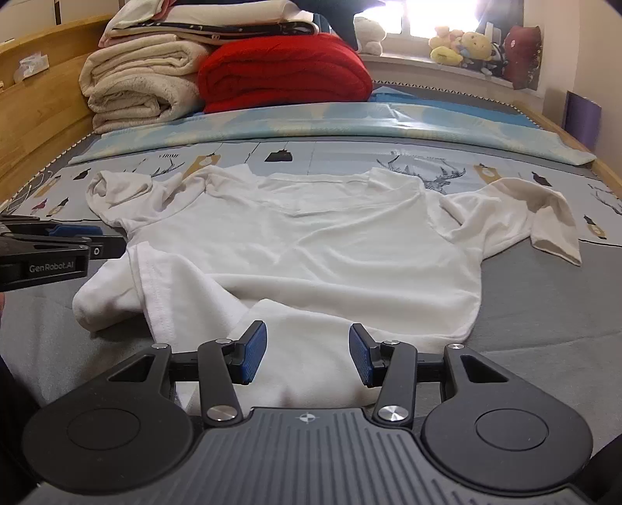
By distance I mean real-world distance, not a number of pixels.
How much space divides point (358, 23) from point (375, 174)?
113.7 cm

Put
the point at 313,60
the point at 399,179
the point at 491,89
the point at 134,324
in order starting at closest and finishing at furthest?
the point at 134,324, the point at 399,179, the point at 313,60, the point at 491,89

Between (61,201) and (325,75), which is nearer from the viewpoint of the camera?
(61,201)

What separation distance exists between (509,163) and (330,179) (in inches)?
18.55

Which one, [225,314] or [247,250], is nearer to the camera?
[225,314]

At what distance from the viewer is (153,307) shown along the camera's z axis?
0.800 feet

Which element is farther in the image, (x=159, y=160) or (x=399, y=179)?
(x=159, y=160)

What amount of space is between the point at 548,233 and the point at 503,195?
0.390ft

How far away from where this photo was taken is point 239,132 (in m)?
0.688

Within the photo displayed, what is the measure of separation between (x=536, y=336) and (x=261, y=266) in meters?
0.335

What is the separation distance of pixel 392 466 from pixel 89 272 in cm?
46.7

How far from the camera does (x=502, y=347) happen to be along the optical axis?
24.1cm

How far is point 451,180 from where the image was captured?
1.604 ft

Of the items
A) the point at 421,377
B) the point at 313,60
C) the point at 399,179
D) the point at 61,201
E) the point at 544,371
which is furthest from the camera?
the point at 313,60

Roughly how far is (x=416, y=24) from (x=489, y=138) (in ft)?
5.526

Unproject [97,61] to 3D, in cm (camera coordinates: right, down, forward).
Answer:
(-86.8, -82.9, 75.0)

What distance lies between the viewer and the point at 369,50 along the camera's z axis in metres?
1.110

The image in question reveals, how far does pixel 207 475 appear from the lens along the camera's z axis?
0.039 metres

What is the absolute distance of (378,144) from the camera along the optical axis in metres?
0.612

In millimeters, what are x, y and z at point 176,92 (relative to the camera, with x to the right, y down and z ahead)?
(-441, -573, 797)

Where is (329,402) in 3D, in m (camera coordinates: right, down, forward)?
(0.018, 0.109, 0.205)

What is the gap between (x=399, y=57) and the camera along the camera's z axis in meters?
1.091

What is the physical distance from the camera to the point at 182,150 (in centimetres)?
65.9
